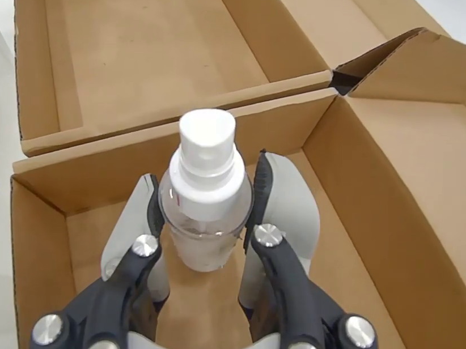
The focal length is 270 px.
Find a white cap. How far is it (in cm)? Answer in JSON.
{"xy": [206, 167], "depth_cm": 8.6}
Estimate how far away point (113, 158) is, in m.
0.16
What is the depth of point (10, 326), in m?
0.13
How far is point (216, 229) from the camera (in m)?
0.10
